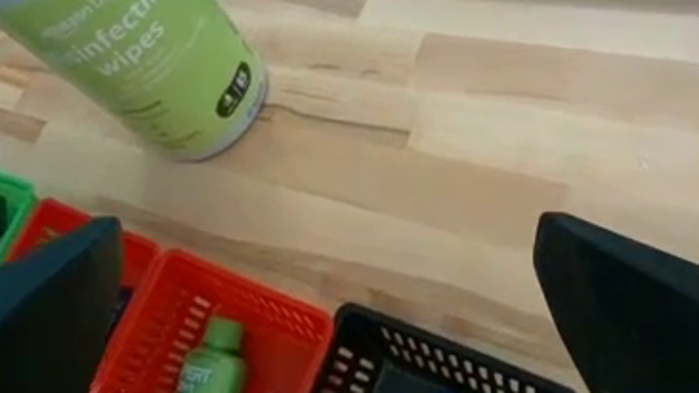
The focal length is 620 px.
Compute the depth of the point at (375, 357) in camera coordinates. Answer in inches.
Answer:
13.2 inches
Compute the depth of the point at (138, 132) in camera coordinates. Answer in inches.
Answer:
15.9 inches
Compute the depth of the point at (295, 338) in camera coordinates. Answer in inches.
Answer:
14.3 inches
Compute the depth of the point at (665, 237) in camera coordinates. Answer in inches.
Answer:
13.0 inches
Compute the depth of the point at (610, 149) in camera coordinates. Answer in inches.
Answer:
14.0 inches
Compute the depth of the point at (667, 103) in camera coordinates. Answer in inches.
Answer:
14.0 inches
